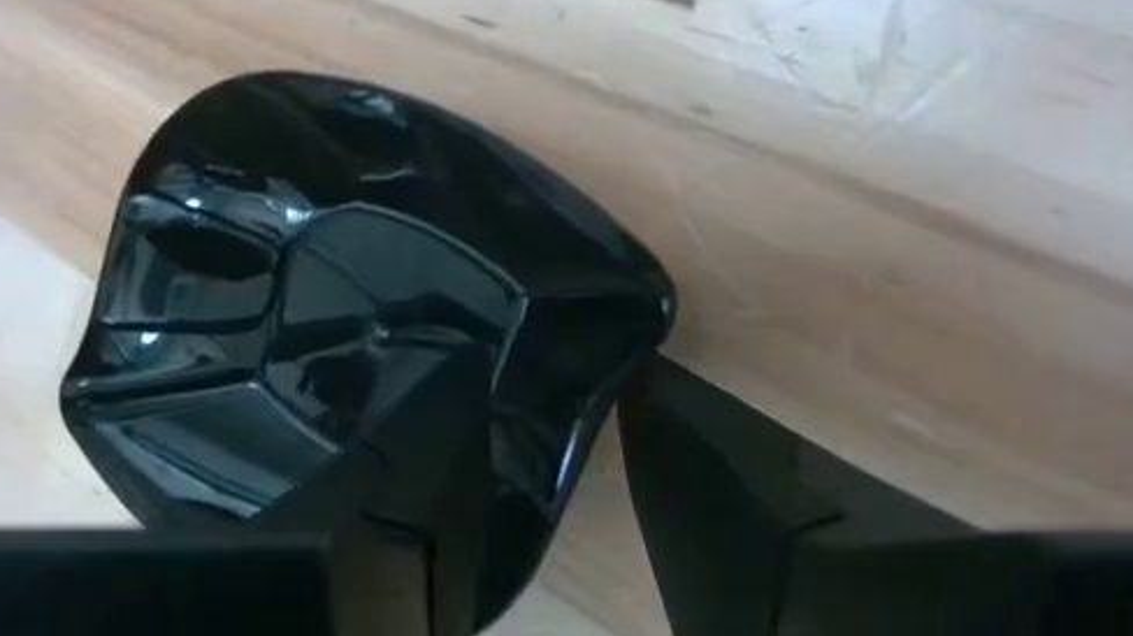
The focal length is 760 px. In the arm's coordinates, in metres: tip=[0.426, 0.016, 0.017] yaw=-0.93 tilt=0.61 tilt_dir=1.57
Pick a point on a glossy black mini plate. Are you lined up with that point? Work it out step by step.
Glossy black mini plate: pixel (358, 326)
Going straight down, the gripper lands at: (556, 372)
Offset right in the image ~ -0.025 m
Offset up in the image ~ 0.006 m
Image right, in the arm's axes = (cos(yaw), sin(yaw)) = (cos(-0.93), sin(-0.93)) = (0.598, -0.802)
Image up, in the arm's axes = (-sin(yaw), cos(yaw)) = (0.802, 0.598)
Move = offset right * image right + offset up * image up = -0.025 * (0.598, -0.802) + 0.006 * (0.802, 0.598) = (-0.010, 0.024) m
Goal = tip + move = (0.426, 0.016) + (-0.010, 0.024) = (0.416, 0.040) m
Length of the move = sqrt((-0.010)**2 + 0.024**2) = 0.026 m
Lined up (within 0.02 m)? 0.026 >= 0.02, so no
